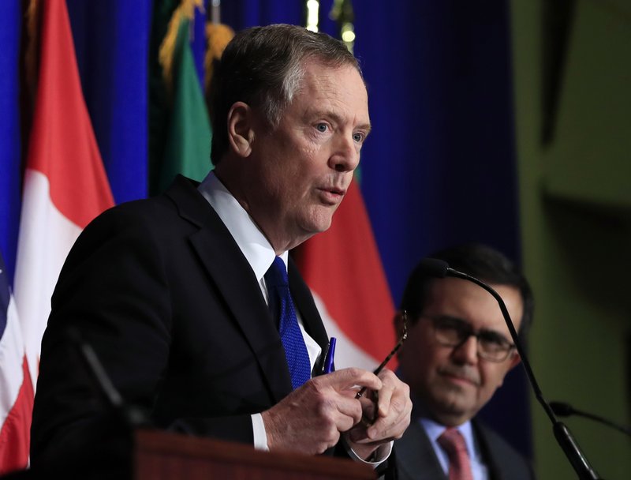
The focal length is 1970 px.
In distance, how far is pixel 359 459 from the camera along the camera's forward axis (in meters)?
3.58

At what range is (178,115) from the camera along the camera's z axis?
6.36 m

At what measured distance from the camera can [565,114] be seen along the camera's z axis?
9.94 metres

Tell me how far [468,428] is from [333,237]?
141 cm

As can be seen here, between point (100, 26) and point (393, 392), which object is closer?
point (393, 392)

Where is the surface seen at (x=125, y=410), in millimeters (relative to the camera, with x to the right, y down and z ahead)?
(-207, 186, 2145)

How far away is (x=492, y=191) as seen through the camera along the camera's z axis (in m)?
9.58

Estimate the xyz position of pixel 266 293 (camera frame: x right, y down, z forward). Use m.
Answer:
(-0.10, 0.10, 3.89)

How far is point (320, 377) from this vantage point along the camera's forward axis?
325cm

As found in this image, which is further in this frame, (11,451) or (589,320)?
(589,320)

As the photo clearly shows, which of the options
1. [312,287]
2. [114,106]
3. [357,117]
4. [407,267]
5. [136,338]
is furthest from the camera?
[407,267]

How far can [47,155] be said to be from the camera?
5383 mm

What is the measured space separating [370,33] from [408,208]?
842 mm

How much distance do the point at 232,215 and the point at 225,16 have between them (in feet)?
11.9

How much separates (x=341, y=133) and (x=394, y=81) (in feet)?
16.9

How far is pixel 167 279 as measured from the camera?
3.39 m

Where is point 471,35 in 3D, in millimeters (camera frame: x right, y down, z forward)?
(776, -1016, 9828)

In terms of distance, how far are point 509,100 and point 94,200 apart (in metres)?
4.27

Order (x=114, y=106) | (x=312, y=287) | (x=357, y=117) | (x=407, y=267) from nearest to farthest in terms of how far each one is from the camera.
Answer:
1. (x=357, y=117)
2. (x=114, y=106)
3. (x=312, y=287)
4. (x=407, y=267)

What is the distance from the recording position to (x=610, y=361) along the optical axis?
10812 mm

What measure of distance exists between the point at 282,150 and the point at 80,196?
67.8 inches

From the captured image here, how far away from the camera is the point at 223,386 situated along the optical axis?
338cm
